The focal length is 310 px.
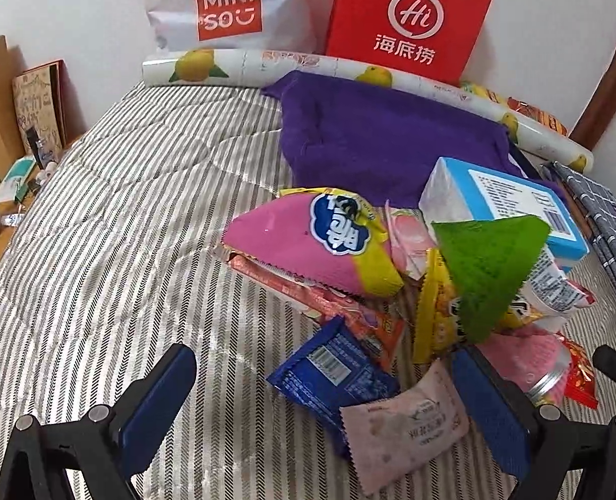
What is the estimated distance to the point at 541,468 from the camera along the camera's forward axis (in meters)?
0.04

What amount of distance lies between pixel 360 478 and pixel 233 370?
90 millimetres

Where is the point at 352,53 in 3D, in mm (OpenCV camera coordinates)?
(64, -300, 400)

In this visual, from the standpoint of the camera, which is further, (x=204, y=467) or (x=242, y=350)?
(x=242, y=350)

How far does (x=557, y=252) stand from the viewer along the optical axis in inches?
7.91

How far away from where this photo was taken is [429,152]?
341 millimetres

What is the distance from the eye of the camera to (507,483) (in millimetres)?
124

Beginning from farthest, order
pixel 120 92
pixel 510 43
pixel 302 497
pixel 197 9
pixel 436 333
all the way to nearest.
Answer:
1. pixel 120 92
2. pixel 510 43
3. pixel 197 9
4. pixel 436 333
5. pixel 302 497

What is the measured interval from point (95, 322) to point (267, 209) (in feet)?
0.42

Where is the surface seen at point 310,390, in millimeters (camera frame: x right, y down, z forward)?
(1, 70, 144)

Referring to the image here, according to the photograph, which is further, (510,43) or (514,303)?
(510,43)

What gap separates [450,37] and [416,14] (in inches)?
2.66

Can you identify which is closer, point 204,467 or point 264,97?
point 204,467

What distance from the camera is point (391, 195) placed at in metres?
0.26

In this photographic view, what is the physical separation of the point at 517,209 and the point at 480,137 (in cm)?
26.0

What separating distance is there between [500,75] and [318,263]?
0.65m

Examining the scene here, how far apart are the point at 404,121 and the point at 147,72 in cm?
36.7

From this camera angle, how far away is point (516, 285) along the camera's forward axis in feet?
0.37

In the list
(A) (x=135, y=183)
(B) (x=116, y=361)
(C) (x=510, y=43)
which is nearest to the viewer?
(B) (x=116, y=361)

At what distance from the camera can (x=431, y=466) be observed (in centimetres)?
13.3

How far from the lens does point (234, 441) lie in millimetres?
133

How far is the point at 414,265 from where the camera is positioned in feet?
0.57

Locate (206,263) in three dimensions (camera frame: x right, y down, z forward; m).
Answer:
(-0.068, 0.009, 0.200)
